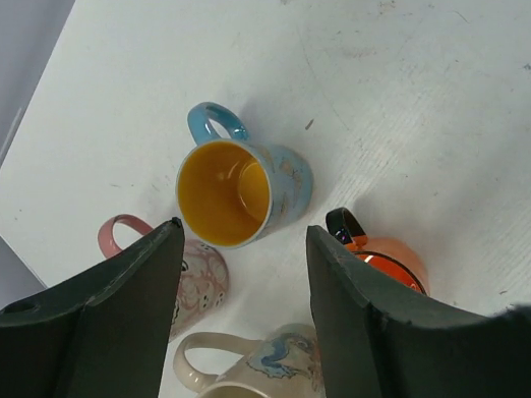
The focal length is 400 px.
> Considering the blue design located at (281, 353) and the orange mug located at (390, 259), which is farther from the gripper's fingertip position?
blue design
> Keeping the pink patterned mug located at (191, 279) fixed, does the gripper need to slide rightward to come in line with it?
no
> Ignoring left and right, is the pink patterned mug located at (191, 279) up or down from the blue design located at (281, 353) in the picture?
up
> Does a forward move of 160 mm take the gripper's fingertips past the pink patterned mug located at (191, 279)?
yes
